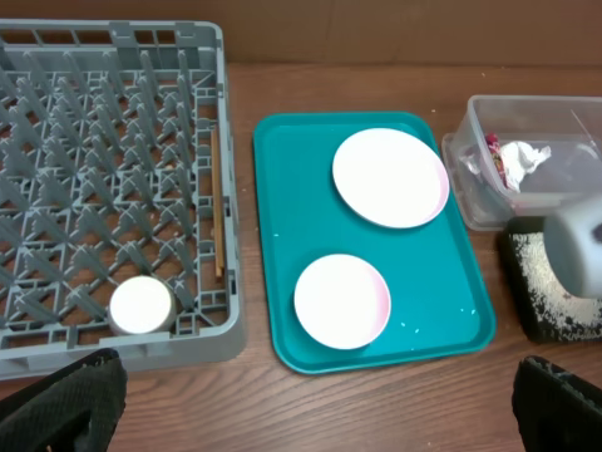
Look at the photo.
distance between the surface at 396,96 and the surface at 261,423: 58.8 cm
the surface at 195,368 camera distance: 49.6 cm
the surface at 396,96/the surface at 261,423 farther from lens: The surface at 396,96
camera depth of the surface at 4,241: 53.4 cm
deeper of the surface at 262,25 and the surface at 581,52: The surface at 581,52
